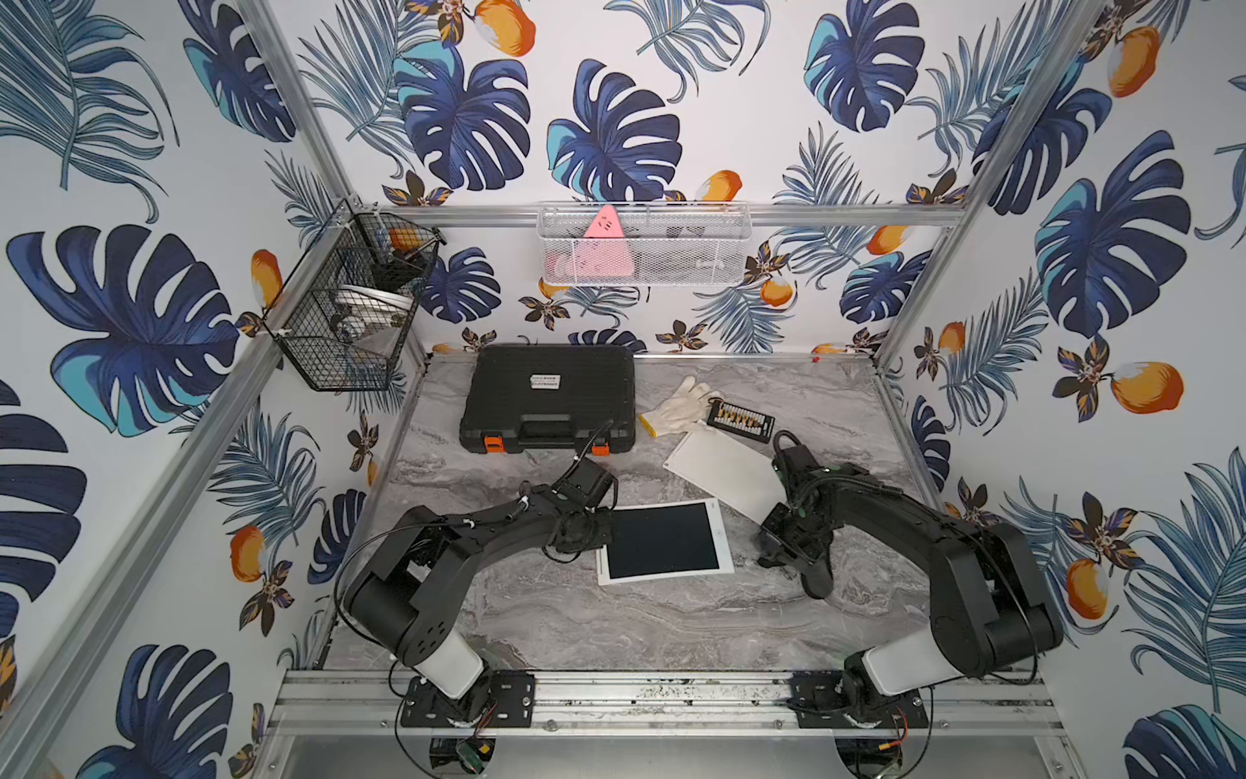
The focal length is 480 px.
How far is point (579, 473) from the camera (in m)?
0.753
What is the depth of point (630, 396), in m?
1.087
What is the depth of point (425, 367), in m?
1.251
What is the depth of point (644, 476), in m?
1.023
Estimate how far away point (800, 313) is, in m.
1.186
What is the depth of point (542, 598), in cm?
86.5
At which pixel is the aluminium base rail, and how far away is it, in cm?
(357, 700), 77.1 cm
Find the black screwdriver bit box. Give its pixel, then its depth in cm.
(757, 426), 108.8 cm
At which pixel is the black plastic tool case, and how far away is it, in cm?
(529, 399), 107.7 cm
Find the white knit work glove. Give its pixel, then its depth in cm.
(688, 405), 114.0 cm
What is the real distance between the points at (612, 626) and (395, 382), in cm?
76.7
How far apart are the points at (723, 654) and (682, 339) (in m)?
0.740
